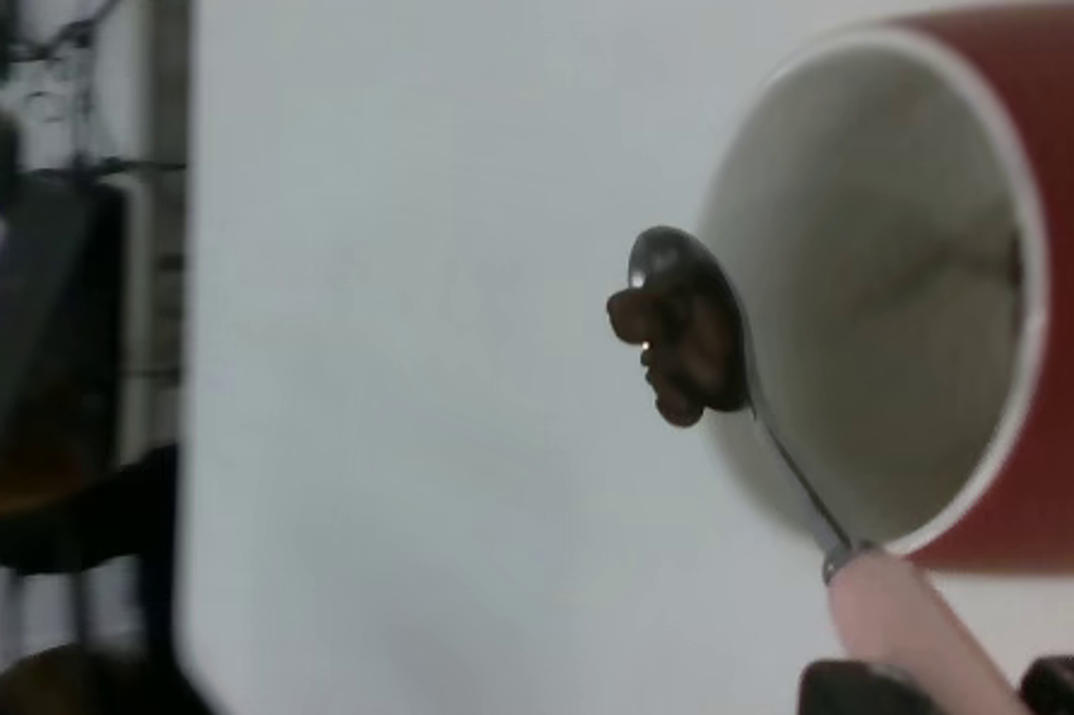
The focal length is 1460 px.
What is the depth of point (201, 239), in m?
0.812
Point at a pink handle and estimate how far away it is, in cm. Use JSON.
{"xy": [906, 610], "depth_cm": 12.9}
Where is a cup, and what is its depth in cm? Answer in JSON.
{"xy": [933, 222], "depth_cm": 23.3}
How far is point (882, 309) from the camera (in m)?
0.240
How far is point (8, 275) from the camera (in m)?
1.367
